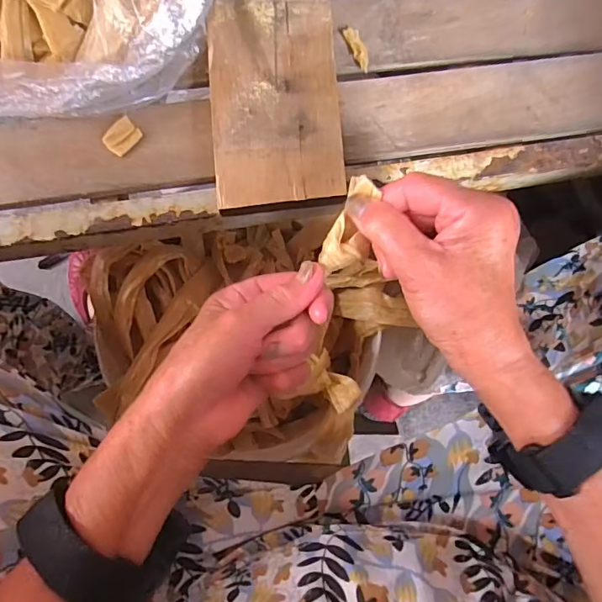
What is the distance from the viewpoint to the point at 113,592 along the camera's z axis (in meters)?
0.23

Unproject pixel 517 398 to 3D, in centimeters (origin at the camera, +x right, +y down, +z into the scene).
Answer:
(10.4, 4.6, 22.7)

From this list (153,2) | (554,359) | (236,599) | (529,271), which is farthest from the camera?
(529,271)

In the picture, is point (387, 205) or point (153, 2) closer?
point (387, 205)

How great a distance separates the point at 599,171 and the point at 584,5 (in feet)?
0.43

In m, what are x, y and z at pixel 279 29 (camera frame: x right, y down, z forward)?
(-0.015, -0.186, 0.325)

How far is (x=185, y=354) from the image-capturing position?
0.24 meters

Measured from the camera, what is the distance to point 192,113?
33.6 cm

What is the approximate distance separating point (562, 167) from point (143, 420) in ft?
1.08

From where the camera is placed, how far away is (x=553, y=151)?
1.134 feet

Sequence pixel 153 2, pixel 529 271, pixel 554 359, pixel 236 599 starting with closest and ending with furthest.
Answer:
pixel 236 599 → pixel 153 2 → pixel 554 359 → pixel 529 271

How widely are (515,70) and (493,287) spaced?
0.712 ft

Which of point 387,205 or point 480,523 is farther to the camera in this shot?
point 480,523

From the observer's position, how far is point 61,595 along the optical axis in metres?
0.21

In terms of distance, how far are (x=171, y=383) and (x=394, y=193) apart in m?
0.15

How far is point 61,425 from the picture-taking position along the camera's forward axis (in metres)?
0.29

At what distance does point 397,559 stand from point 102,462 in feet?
0.52

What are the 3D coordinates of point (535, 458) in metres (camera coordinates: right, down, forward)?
(0.113, 0.076, 0.229)

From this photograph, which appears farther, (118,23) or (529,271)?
(529,271)

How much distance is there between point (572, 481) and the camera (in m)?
0.22

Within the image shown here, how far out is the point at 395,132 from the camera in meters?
0.34

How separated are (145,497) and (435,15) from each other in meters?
0.38

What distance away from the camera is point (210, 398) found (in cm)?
23.8
